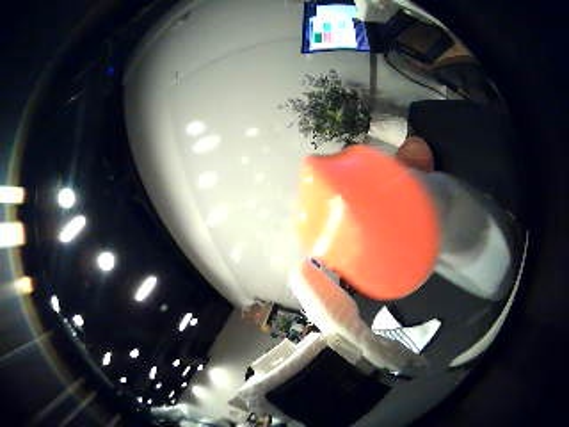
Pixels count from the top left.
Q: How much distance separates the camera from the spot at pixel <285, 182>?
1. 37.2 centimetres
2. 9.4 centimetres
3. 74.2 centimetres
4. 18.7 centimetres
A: 3. 74.2 centimetres
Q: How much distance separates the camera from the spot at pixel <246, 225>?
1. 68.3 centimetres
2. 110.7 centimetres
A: 2. 110.7 centimetres
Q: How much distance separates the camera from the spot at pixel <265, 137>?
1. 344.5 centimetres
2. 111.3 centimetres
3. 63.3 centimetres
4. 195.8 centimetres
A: 3. 63.3 centimetres
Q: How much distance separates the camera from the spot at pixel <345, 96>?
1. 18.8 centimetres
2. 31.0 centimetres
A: 2. 31.0 centimetres
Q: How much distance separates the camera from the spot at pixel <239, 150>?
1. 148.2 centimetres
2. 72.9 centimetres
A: 2. 72.9 centimetres
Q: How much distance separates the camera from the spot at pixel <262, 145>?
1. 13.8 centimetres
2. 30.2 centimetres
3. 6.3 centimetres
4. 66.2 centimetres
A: 4. 66.2 centimetres
